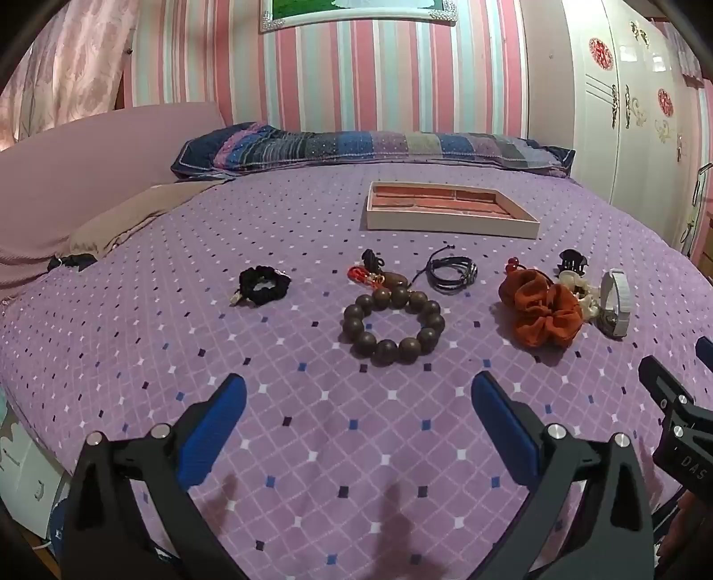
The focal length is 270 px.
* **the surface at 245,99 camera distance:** 154 centimeters
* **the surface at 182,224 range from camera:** 61 centimeters
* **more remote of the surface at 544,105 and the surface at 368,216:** The surface at 544,105
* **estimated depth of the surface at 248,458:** 16 centimeters
